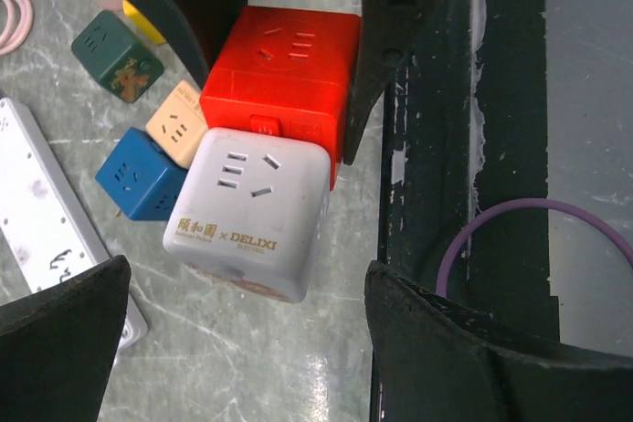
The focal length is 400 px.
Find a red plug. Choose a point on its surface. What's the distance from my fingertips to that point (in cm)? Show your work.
Where the fingertips would meet: pixel (246, 268), depth ≈ 14.9 cm
Red plug: pixel (276, 90), depth ≈ 15.8 cm
Ahead = object depth − fingertip depth = 15.8 − 14.9 = 0.9 cm
Right of the fingertips ≈ 1.1 cm
Down from the fingertips ≈ -7.0 cm
Straight-line distance = √(ahead² + right² + down²) = √(0.9² + 1.1² + (-7.0)²) = 7.1 cm
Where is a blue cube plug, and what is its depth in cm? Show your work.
Position in the image: (139, 175)
Edge pixels: (118, 206), (166, 155)
Apparent span = √((166 − 118)² + (206 − 155)²) = 70 px
Actual span ≈ 6.1 cm
Depth = focal length × actual span ÷ apparent span = 400 × 6.1 ÷ 70 = 34.9 cm
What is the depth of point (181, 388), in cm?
36.9
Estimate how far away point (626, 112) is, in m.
0.298
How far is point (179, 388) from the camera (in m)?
0.370
